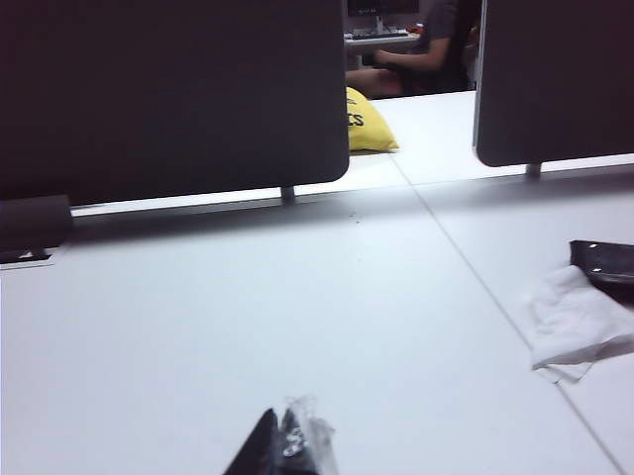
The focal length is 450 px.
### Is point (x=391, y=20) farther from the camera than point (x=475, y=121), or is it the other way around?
point (x=391, y=20)

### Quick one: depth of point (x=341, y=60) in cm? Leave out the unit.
61.0

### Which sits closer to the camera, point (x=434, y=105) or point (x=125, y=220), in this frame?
point (x=125, y=220)

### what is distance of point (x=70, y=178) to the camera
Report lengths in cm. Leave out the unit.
65.6

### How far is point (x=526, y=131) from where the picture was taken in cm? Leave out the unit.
68.8

